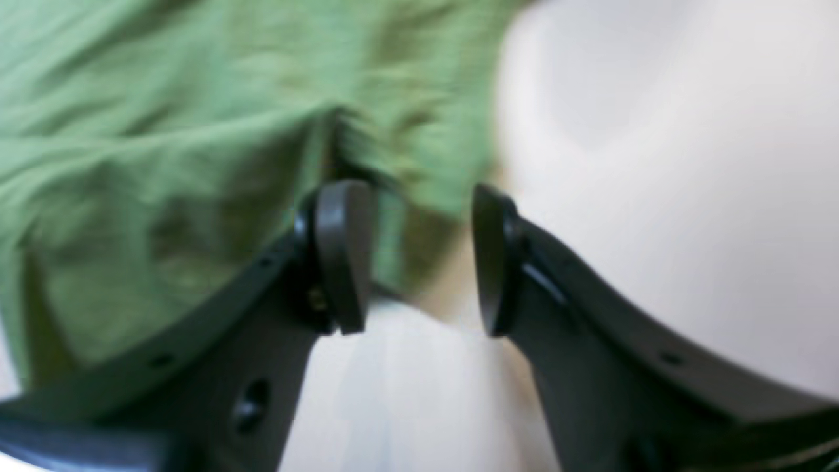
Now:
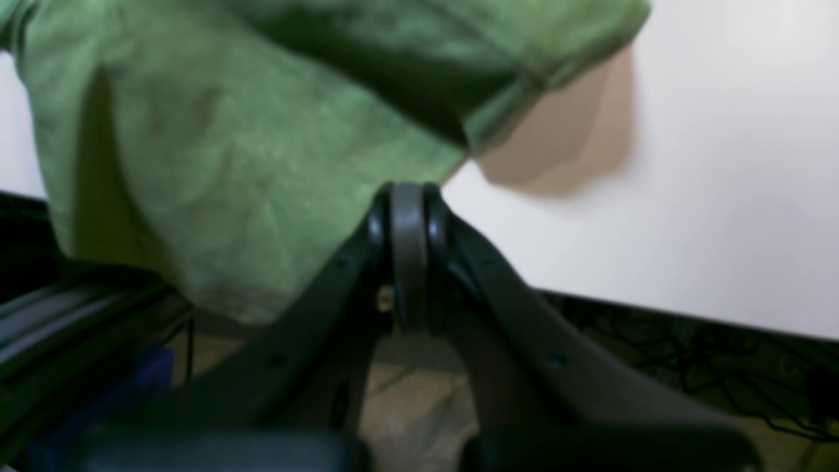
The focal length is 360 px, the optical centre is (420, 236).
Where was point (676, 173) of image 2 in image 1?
[512, 435]
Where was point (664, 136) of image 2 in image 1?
[494, 411]
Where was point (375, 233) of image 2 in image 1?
on the gripper
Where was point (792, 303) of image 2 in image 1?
out of view
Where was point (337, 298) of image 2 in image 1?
on the gripper
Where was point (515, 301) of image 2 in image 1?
on the gripper
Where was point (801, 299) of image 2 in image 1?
out of view
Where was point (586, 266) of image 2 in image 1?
out of view
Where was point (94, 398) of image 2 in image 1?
out of view
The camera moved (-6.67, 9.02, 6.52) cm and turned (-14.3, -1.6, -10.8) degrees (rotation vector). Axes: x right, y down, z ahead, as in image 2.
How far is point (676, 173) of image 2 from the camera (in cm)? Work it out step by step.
Match in image 1: (512, 435)
Lens distortion: small
With the camera's turn undone = (512, 435) rotated by (14.3, 1.6, 10.8) degrees = (486, 344)
Disparity in x = 486 - 676 = -190 px
Pixels from centre = 486 - 420 = 66 px
Depth = (focal length · move right - pixels from centre · move ahead) / disparity = (360 · (-6.67) - 66 · 6.52) / (-190) = (-2401.2 - 430.32) / (-190) = -2831.52 / (-190) = 14.9 cm
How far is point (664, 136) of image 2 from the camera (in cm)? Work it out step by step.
Match in image 1: (494, 411)
Lens distortion: small
With the camera's turn undone = (494, 411) rotated by (14.3, 1.6, 10.8) degrees = (474, 321)
Disparity in x = 474 - 664 = -190 px
Pixels from centre = 474 - 420 = 54 px
Depth = (focal length · move right - pixels from centre · move ahead) / disparity = (360 · (-6.67) - 54 · 6.52) / (-190) = (-2401.2 - 352.08) / (-190) = -2753.28 / (-190) = 14.5 cm
